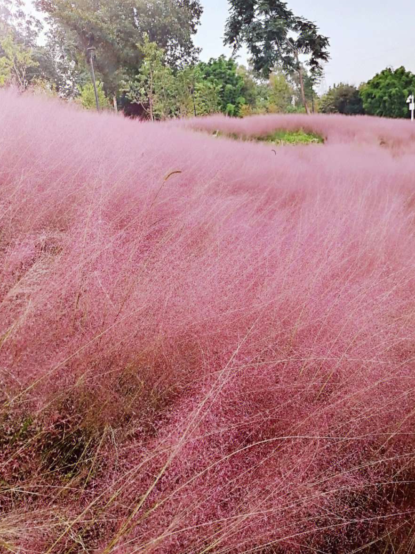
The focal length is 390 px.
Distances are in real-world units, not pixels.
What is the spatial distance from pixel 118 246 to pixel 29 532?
107 cm

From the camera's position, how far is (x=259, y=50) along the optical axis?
915 centimetres

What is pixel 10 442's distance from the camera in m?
0.97

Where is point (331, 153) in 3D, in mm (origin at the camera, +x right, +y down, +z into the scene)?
(1911, -1898, 6002)

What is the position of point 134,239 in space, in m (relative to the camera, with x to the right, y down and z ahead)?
(-0.34, -0.18, 1.83)

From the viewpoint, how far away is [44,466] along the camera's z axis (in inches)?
39.9

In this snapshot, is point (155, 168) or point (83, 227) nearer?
point (83, 227)

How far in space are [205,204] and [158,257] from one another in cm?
87

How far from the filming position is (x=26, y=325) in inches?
42.9

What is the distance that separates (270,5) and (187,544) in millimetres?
9899

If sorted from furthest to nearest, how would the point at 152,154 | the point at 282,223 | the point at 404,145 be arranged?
the point at 404,145 → the point at 152,154 → the point at 282,223

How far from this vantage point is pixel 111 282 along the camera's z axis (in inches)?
53.5

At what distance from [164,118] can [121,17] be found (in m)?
2.51

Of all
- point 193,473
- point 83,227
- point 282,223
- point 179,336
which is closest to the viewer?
point 193,473

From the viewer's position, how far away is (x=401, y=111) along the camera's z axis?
17.2m

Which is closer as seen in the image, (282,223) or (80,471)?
(80,471)

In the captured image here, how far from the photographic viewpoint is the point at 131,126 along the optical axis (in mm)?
4410

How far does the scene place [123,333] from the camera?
119 centimetres

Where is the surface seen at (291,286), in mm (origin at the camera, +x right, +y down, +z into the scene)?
(330, 39, 1523)

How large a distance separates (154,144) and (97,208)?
6.40ft

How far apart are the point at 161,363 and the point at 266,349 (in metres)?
0.33

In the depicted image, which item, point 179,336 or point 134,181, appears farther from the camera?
point 134,181

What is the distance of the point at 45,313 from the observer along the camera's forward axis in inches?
45.5
